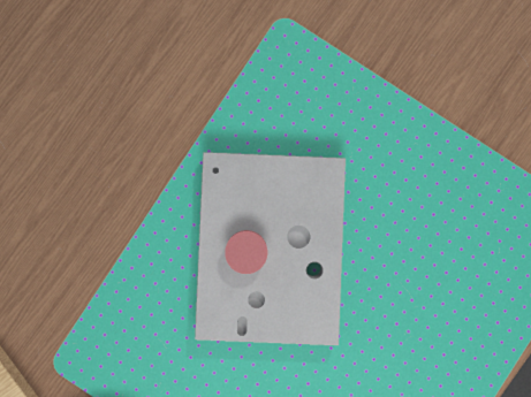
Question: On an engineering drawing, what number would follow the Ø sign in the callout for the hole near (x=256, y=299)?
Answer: roughly 2 cm

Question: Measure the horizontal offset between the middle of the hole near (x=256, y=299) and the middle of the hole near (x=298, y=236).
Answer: roughly 8 cm

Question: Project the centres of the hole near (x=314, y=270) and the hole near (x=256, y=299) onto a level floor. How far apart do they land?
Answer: roughly 7 cm

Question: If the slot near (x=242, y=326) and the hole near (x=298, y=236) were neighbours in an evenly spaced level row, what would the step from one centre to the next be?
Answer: roughly 11 cm

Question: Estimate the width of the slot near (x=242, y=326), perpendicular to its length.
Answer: roughly 1 cm

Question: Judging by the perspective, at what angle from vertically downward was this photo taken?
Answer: roughly 1 deg

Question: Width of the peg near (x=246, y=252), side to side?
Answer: roughly 5 cm

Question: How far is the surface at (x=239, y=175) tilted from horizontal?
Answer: roughly 0 deg

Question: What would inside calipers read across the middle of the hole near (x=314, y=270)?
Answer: roughly 2 cm

